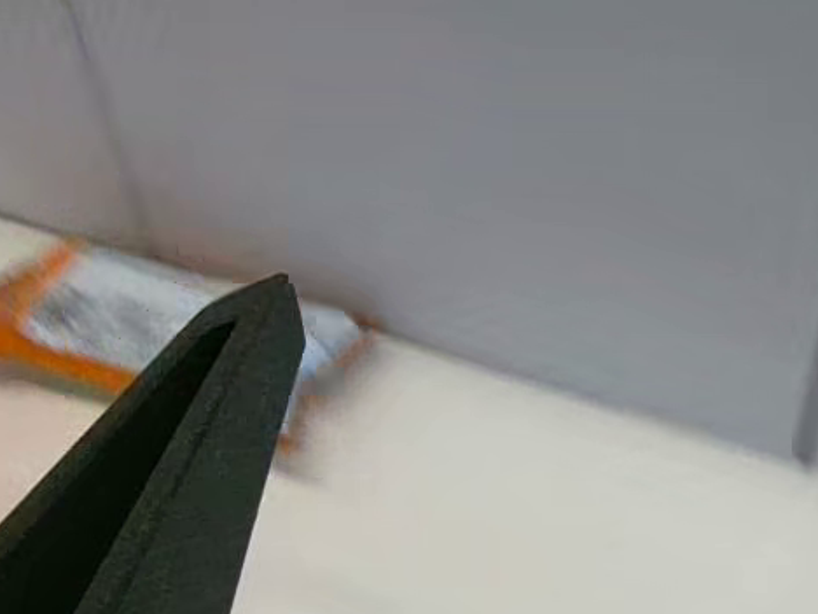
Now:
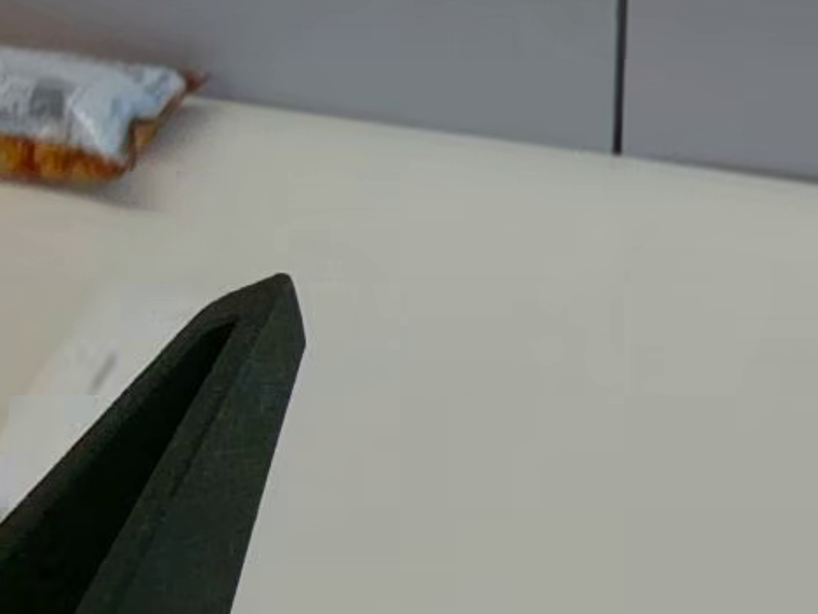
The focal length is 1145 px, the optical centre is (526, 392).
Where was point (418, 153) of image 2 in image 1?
[602, 435]
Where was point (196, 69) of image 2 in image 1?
[377, 310]
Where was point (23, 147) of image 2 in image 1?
hidden
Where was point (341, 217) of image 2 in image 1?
[521, 519]
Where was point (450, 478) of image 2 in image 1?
out of view
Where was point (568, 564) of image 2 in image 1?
out of view
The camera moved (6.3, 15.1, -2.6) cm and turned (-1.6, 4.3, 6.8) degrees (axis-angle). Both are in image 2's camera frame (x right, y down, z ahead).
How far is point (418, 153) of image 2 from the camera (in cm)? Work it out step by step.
Same point in image 1: (602, 435)
Lens distortion: small
Without the rotation = (602, 435) rotated by (1.6, -4.3, -6.8) degrees = (519, 399)
Shift in y = 399 − 153 = 246 px
Pixels from centre = 399 − 392 = 7 px
Depth = (focal length × move down − pixels from centre × move ahead) / shift = (1145 × 15.1 − 7 × (-2.6)) / 246 = (17289.5 − (-18.2)) / 246 = 17307.7 / 246 = 70.4 cm
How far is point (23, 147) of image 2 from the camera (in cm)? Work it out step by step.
Same point in image 1: hidden, so can't triangulate
Depth by eye ≈ 62.4 cm
